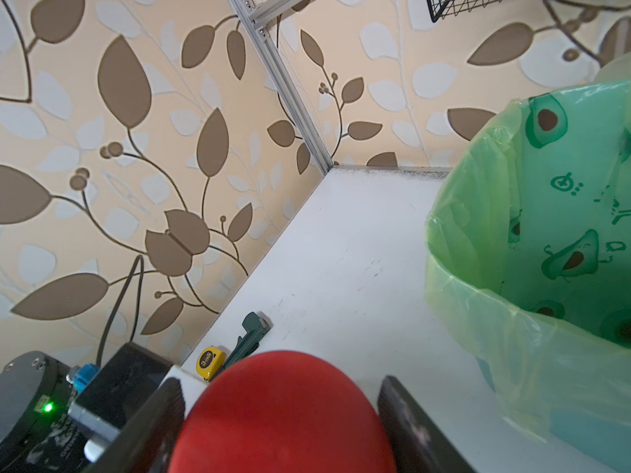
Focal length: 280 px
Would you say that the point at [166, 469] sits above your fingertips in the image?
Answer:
No.
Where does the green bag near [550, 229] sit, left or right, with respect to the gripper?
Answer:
The green bag? right.
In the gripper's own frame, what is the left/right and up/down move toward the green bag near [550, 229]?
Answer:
It's 29.8 cm right and 4.8 cm down in the gripper's frame.
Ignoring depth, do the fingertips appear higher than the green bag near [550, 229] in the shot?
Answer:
No.
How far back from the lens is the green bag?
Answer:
31.2 cm, roughly.
